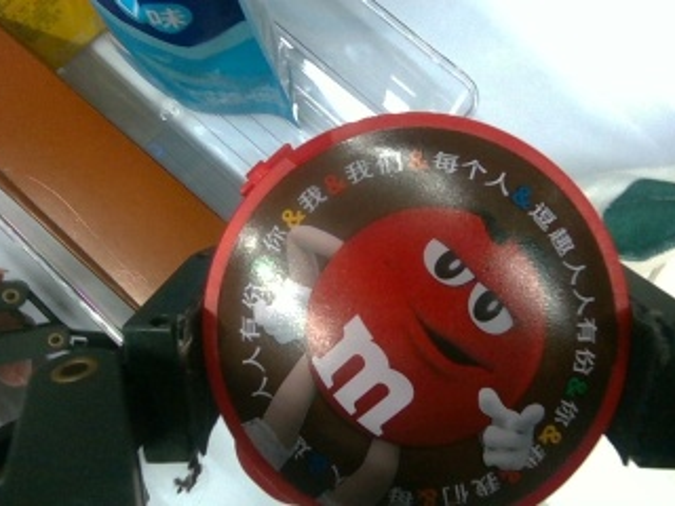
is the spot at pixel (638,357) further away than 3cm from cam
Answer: Yes.
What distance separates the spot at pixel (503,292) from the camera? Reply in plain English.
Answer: Measured from the camera, the spot at pixel (503,292) is 7.3cm away.
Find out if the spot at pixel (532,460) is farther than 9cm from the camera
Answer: No.
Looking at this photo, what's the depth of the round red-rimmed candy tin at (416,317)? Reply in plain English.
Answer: From the viewpoint of this photo, the round red-rimmed candy tin at (416,317) is 7.3cm away.
